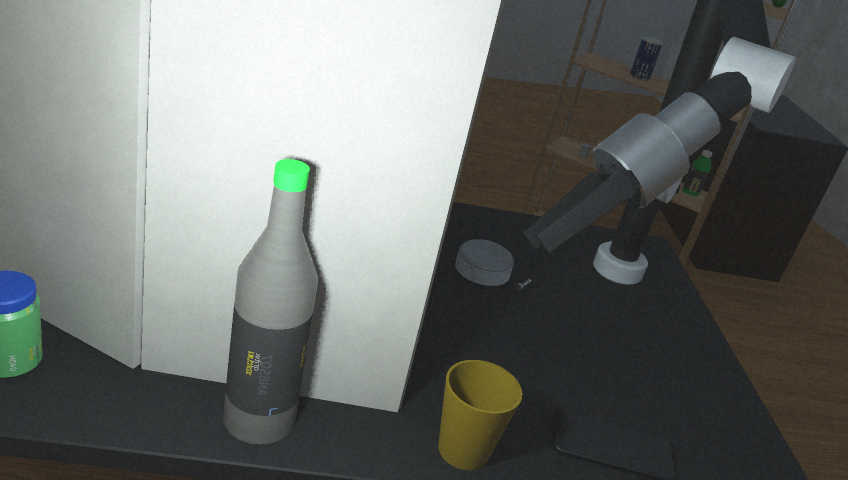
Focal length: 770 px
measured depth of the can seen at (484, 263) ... 113.2 cm
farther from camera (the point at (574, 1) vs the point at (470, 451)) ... the point at (574, 1)
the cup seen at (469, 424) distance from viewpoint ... 78.2 cm
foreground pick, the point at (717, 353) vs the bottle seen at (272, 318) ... the bottle seen at (272, 318)
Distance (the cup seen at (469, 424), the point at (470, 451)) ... 4.1 cm
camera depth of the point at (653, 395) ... 100.2 cm
